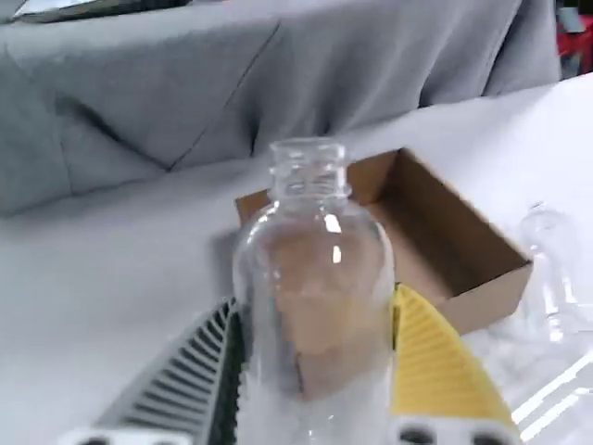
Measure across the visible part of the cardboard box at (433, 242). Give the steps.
Actual span: about 16.7 cm
Opposite edges: (351, 165), (510, 314)
Apparent span = sqrt((510 - 351)^2 + (314 - 165)^2) = 218 px
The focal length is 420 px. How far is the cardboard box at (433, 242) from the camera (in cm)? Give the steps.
Distance from the camera = focal length * actual span / apparent span = 420 * 16.7 / 218 = 32.2 cm
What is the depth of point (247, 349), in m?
0.113
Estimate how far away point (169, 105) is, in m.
0.371
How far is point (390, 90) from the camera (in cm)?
44.2
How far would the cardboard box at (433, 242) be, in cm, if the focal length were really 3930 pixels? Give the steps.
Distance from the camera = focal length * actual span / apparent span = 3930 * 16.7 / 218 = 301.1 cm
